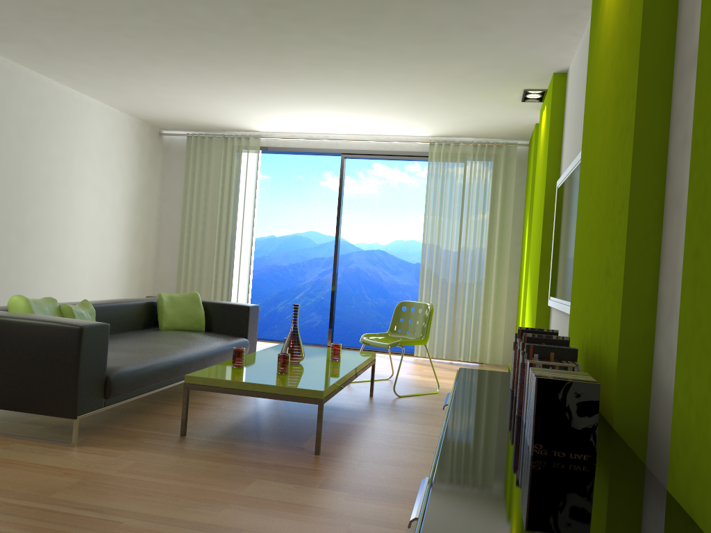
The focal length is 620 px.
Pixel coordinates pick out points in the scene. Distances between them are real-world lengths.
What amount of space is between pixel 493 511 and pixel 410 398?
385 cm

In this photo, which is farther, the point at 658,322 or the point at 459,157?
the point at 459,157

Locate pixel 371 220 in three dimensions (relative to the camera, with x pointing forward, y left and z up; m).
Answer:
(13.82, -0.37, 1.04)

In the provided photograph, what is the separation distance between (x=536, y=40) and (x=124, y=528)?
3744mm

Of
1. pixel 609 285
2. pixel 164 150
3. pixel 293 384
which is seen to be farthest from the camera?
pixel 164 150

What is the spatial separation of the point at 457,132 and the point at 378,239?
6.89 metres

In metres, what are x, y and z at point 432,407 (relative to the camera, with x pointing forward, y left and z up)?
(4.71, -0.59, -1.07)

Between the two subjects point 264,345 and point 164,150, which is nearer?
point 264,345

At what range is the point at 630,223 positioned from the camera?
191 cm

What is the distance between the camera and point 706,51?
1.30 metres

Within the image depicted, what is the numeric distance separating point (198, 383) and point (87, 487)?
0.91 metres

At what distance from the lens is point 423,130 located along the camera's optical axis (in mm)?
6980

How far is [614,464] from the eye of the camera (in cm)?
151

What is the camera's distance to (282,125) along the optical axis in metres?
7.25

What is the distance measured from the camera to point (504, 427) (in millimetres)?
1803

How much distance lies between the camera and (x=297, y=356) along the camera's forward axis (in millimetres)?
4095

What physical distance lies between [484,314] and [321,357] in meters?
3.18

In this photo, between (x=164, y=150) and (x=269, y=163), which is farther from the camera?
(x=269, y=163)

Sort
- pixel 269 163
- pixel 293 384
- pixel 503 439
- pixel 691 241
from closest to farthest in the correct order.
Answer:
pixel 691 241 → pixel 503 439 → pixel 293 384 → pixel 269 163

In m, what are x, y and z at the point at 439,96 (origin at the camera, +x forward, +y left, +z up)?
(5.63, -0.76, 1.55)

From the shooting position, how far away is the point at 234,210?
25.7 feet

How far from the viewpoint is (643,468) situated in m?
1.49

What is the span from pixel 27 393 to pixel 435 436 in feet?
7.66
